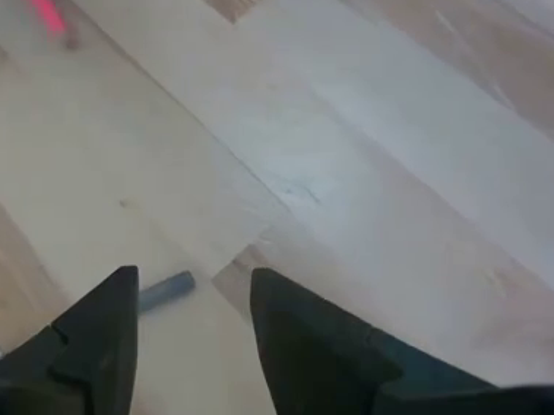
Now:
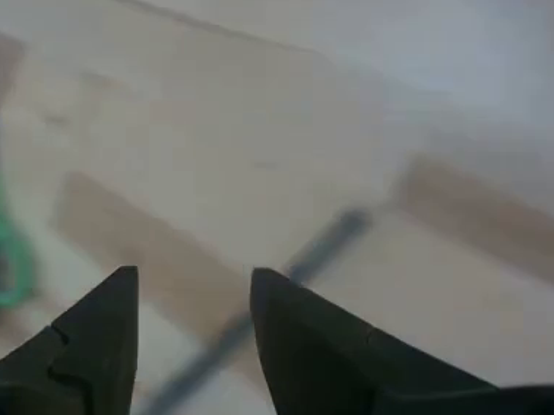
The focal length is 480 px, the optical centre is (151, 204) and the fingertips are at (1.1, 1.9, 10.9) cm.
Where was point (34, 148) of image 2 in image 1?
out of view
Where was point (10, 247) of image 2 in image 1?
out of view
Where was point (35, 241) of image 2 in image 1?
out of view
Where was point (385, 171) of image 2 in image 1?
[224, 249]
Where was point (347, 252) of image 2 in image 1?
[169, 308]
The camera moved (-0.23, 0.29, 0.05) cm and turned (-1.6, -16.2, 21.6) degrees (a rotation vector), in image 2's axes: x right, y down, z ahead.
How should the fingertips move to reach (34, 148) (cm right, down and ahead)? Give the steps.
Same point in image 1: out of view, so can't triangulate
Depth by eye ≈ 28.7 cm
Right of the camera = (x - centre x) * depth / focal length = (34 - 151) * 28.7 / 480 = -7.0 cm
Down from the camera = (y - centre y) * depth / focal length = (148 - 204) * 28.7 / 480 = -3.3 cm
From the fingertips = (right, down, depth) - fingertips = (-7.0, -3.3, 28.7) - (1.1, 1.9, 10.9) = (-8.1, -5.2, 17.8) cm
Between the fingers? no
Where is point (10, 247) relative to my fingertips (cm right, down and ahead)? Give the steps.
Same point in image 1: out of view, so can't triangulate
Depth by eye ≈ 28.5 cm
Right of the camera = (x - centre x) * depth / focal length = (10 - 151) * 28.5 / 480 = -8.4 cm
Down from the camera = (y - centre y) * depth / focal length = (247 - 204) * 28.5 / 480 = 2.6 cm
From the fingertips = (right, down, depth) - fingertips = (-8.4, 2.6, 28.5) - (1.1, 1.9, 10.9) = (-9.5, 0.7, 17.6) cm
Between the fingers? no
